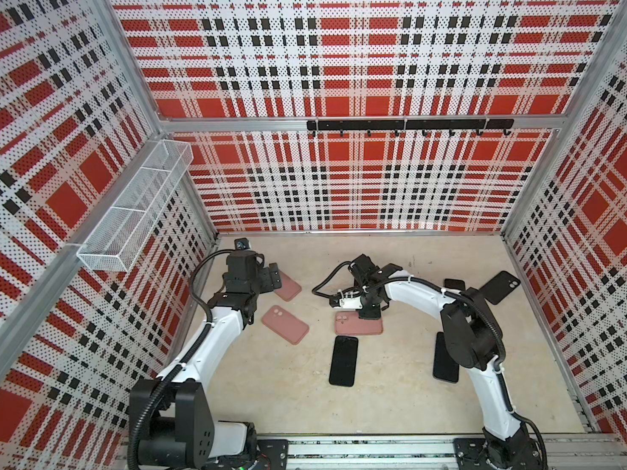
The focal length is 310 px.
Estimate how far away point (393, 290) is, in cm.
70.6
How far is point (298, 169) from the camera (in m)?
1.06
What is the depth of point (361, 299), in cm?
88.6
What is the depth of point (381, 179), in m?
1.11
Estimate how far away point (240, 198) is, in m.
1.16
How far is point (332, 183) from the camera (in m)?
1.11
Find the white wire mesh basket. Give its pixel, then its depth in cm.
(121, 236), 71.1 cm
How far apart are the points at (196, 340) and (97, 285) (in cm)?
38.4
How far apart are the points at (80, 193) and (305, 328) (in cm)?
64.2
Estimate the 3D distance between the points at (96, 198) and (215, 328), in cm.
45.8
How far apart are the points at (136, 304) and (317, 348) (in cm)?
50.8
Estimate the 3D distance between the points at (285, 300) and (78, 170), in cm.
61.9
